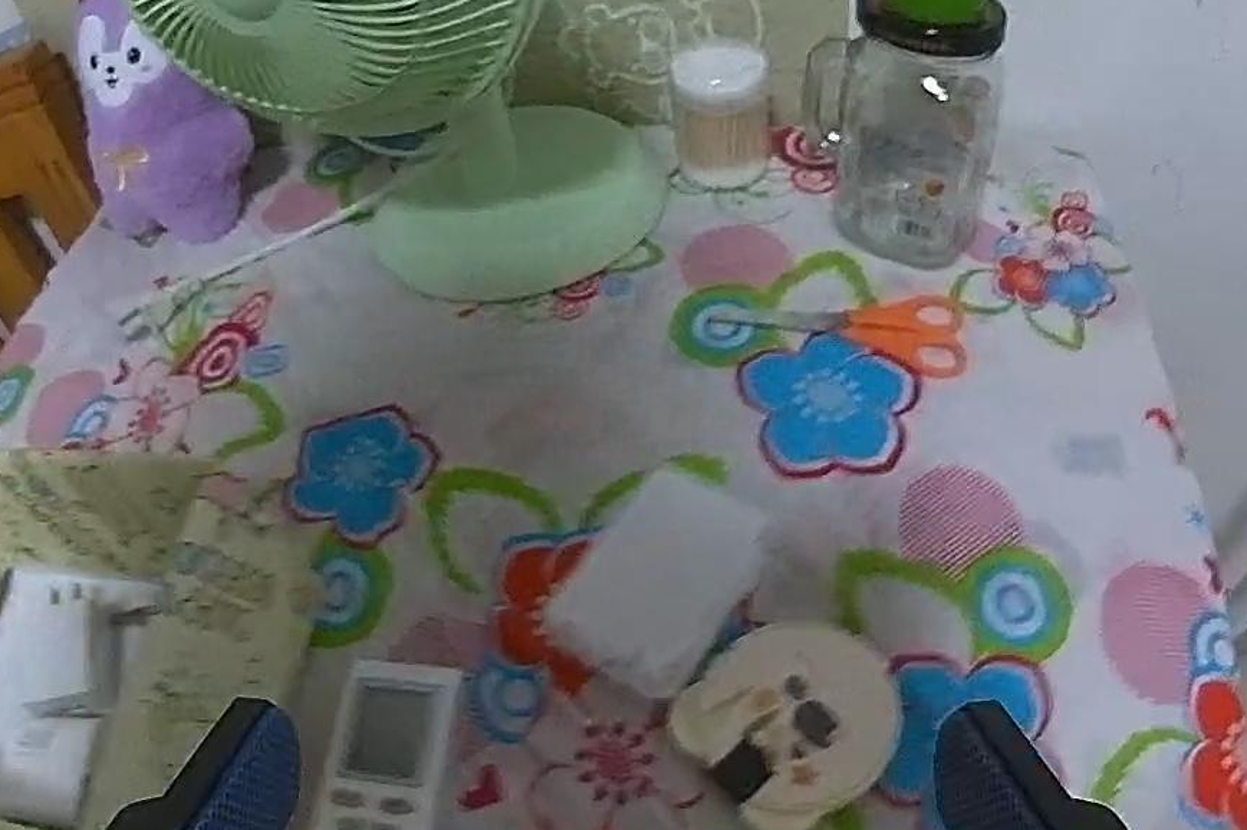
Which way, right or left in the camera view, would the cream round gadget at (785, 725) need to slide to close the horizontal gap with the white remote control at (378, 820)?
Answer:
left
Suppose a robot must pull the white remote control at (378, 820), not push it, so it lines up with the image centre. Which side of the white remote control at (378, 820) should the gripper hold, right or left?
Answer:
right
